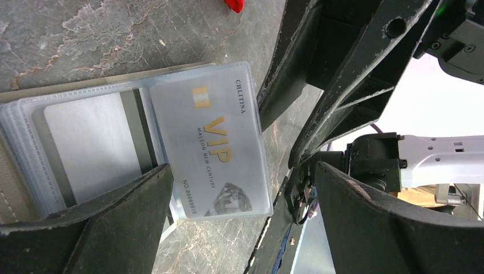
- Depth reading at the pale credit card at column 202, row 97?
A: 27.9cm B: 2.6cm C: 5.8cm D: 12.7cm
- D
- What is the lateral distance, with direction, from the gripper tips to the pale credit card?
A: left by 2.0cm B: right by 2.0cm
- A
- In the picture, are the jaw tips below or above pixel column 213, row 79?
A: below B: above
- A
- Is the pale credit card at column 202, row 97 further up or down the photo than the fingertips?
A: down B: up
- B
